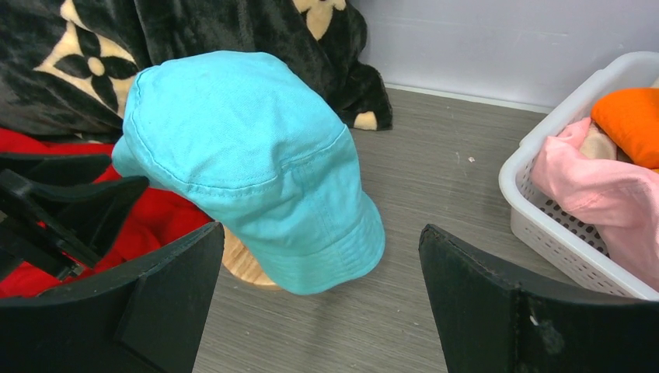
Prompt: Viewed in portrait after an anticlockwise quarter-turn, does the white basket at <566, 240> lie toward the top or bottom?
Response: top

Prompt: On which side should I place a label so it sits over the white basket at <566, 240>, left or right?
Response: right

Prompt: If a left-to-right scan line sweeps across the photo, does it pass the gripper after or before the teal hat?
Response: after

